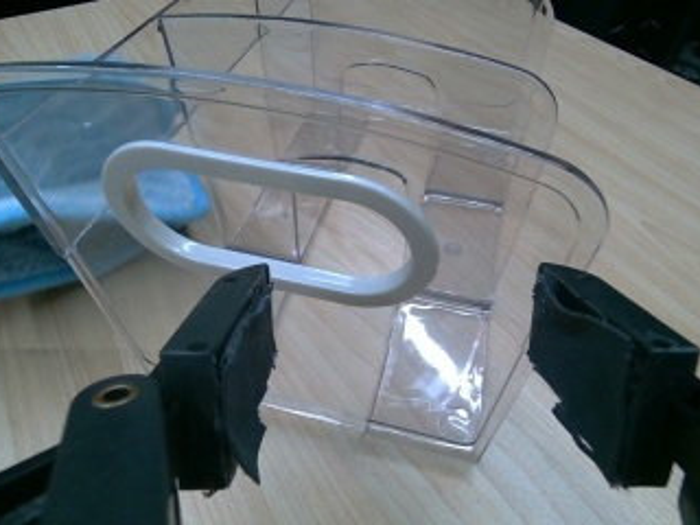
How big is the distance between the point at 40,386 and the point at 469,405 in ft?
0.61

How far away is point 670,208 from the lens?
0.29 meters

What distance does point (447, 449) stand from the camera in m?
0.19

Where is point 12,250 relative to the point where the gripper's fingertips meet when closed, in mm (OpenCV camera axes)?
(-165, -12, 106)

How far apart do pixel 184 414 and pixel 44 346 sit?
0.644 ft

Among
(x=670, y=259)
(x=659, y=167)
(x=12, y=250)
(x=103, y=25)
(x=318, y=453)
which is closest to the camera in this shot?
(x=318, y=453)

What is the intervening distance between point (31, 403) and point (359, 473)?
14.3 centimetres

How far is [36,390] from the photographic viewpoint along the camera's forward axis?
21.0cm

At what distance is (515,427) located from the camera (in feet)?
0.65

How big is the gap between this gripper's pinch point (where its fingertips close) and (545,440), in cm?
12.8

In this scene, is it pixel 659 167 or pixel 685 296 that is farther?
pixel 659 167

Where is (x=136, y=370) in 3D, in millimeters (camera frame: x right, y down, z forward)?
(-95, 49, 215)

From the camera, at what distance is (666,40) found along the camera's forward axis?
5.141 ft

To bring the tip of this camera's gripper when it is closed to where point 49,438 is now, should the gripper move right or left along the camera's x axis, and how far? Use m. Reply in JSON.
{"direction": "left", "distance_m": 0.134}

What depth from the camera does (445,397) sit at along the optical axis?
0.20 meters

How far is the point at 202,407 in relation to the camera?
6.8 cm

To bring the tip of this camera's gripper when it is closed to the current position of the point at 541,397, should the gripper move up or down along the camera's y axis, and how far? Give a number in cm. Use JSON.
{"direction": "down", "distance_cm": 5.3}

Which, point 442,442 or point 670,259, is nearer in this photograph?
point 442,442

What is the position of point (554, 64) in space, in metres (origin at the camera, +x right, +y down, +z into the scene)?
(0.179, -0.173, 0.408)

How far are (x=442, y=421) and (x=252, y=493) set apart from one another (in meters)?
0.08

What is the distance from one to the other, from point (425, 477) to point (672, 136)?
31.3 centimetres

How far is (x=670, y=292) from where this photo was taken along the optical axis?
9.73 inches

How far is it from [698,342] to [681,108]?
229 millimetres

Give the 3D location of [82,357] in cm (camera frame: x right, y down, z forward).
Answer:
(-12.3, 4.4, 22.0)

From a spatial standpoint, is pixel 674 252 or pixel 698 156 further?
pixel 698 156

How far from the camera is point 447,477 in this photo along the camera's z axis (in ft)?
0.61

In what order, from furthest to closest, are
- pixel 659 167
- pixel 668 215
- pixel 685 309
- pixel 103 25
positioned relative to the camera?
pixel 103 25 > pixel 659 167 > pixel 668 215 > pixel 685 309
